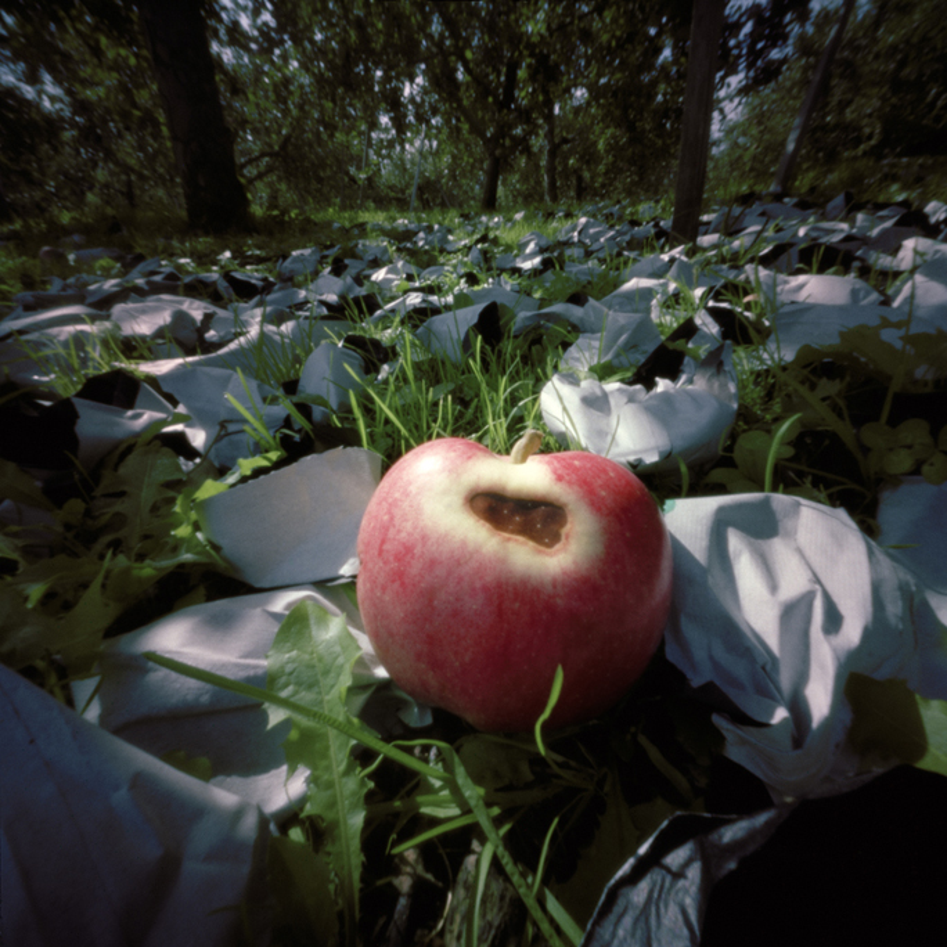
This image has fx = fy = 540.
Please work out how wide the apple near x=512, y=580 is. No need to be exact. Spell it out.
Eight centimetres.
